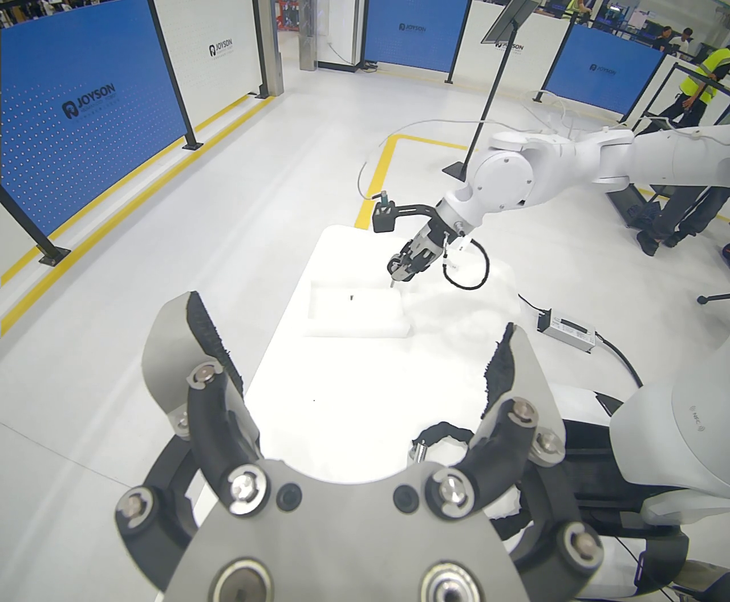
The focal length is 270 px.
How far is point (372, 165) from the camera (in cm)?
241.5
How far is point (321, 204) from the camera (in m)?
2.004
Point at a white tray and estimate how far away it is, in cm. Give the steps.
Location: (353, 310)
Endpoints: (308, 309), (408, 317)
Size in the image = sqrt((408 - 308)**2 + (317 - 309)**2) = 100 px
Real size ~ 24.6 cm
Depth = focal length * real size / size in the image = 270 * 24.6 / 100 = 66.4 cm
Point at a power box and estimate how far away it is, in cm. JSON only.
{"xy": [567, 330], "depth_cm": 139.1}
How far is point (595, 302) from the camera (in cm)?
161.7
